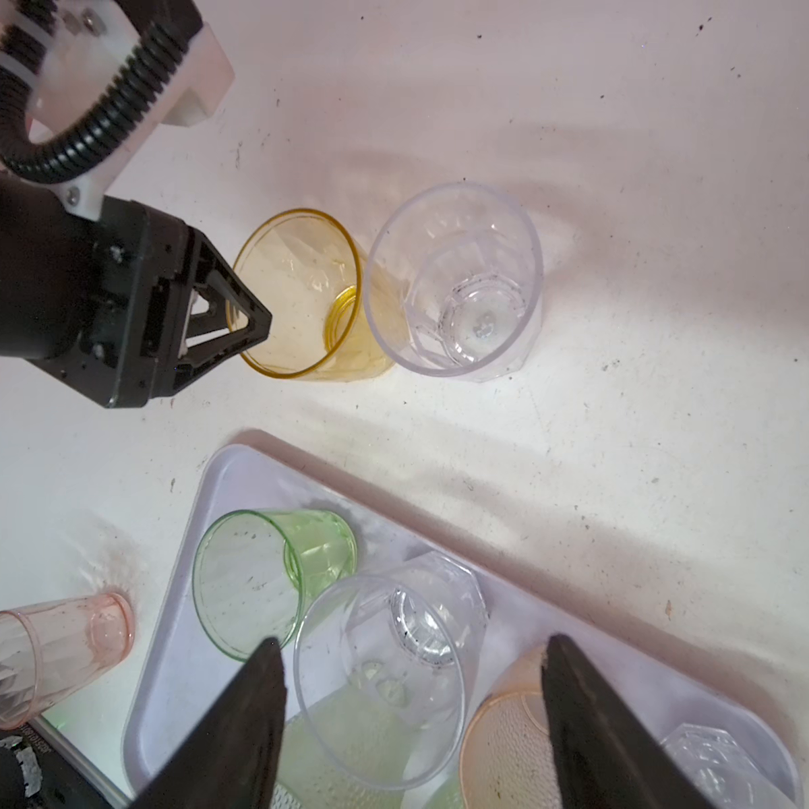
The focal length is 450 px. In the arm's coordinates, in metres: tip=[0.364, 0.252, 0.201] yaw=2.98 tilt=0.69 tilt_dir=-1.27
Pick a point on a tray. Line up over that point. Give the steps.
Tray: pixel (187, 675)
Where the gripper would land: (525, 541)
Offset right in the picture ≈ -0.254 m
Offset up in the picture ≈ -0.106 m
Picture right, in the arm's axes = (cos(yaw), sin(yaw)) = (cos(2.98), sin(2.98)) = (-0.987, 0.161)
Picture up, in the arm's axes = (-sin(yaw), cos(yaw)) = (-0.161, -0.987)
Move = offset right × picture right + offset up × picture up = -0.254 × (-0.987, 0.161) + (-0.106) × (-0.161, -0.987) = (0.268, 0.064) m
Target = tip + move = (0.364, 0.252) + (0.268, 0.064) = (0.632, 0.316) m
Length of the move = √(0.268² + 0.064²) = 0.276 m
Already lined up (within 0.02 m)? 0.276 ≥ 0.02, so no
